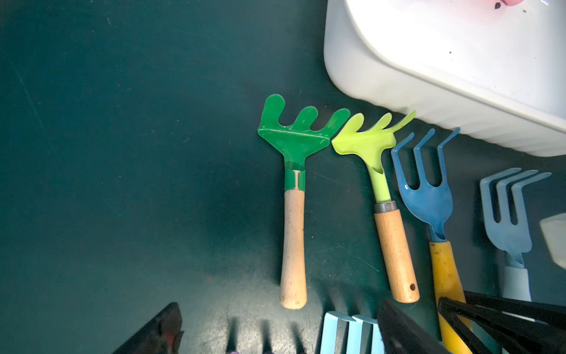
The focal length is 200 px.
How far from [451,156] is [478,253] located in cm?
10.7

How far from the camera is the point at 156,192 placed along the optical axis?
164 millimetres

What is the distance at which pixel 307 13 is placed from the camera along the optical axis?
209mm

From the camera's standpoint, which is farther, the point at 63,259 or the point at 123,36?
the point at 123,36

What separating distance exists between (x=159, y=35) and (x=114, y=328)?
9.02 inches

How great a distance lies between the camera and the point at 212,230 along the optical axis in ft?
0.556

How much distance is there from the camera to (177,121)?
17.3cm

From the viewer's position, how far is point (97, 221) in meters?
0.154

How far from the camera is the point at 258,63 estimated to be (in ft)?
0.634

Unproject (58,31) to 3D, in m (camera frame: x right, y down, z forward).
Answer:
(-0.181, -0.117, 0.161)

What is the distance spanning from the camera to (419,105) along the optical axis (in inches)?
7.15

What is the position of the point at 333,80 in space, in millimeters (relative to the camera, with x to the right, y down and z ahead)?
(51, -92, 189)

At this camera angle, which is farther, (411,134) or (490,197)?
(490,197)

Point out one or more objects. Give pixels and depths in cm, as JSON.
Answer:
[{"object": "blue rake", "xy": [429, 202], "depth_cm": 20.8}, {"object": "dark green rake", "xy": [294, 239], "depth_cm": 16.1}]

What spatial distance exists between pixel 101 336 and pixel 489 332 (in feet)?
1.018

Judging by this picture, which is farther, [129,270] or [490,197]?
[490,197]

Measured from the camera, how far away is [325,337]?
176 mm
